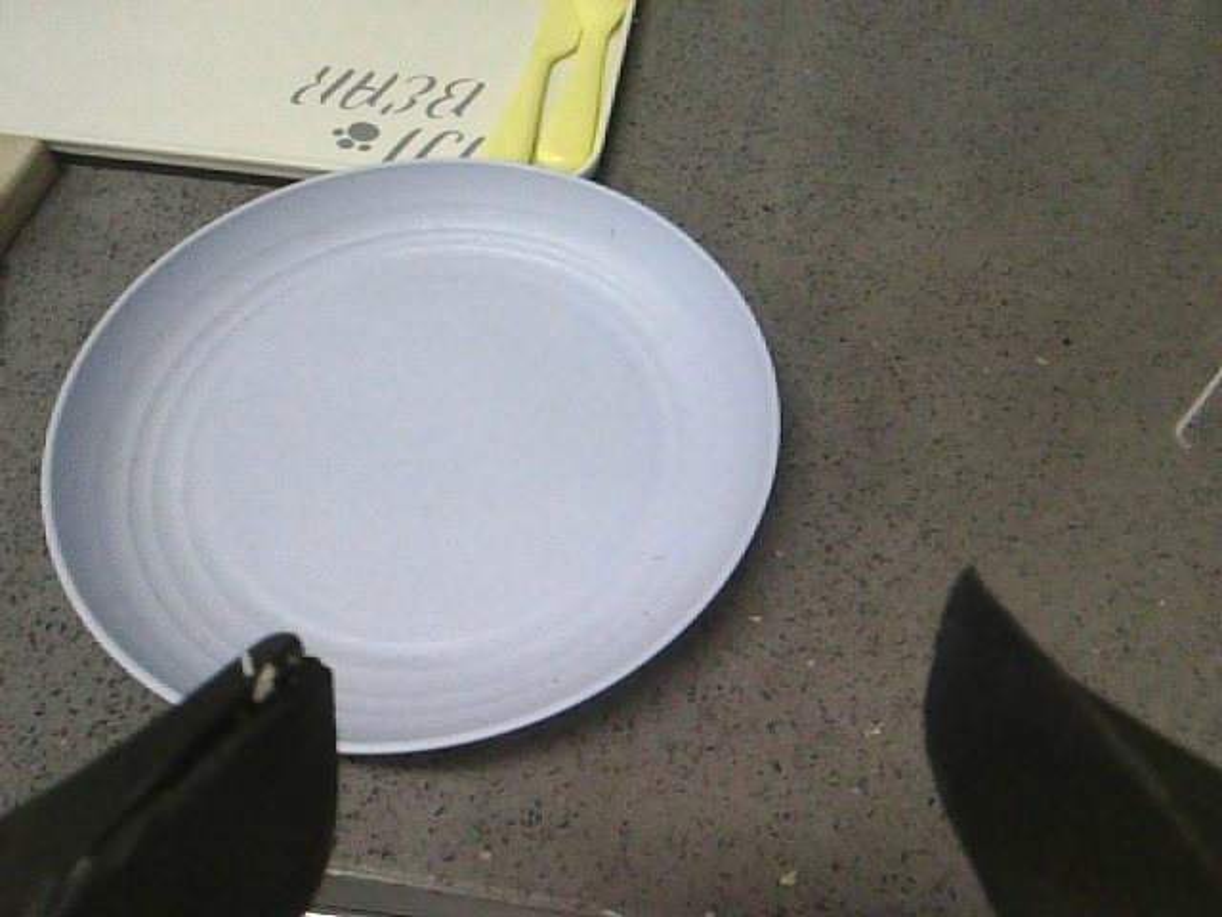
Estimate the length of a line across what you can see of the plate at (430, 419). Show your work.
True size ~ 22.1 cm
Opposite edges: (42, 497), (778, 415)
Size in pixels = sqrt((778 - 42)**2 + (497 - 415)**2) = 741 px
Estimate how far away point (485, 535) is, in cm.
30.3
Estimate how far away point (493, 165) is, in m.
0.360
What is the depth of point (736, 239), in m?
0.385
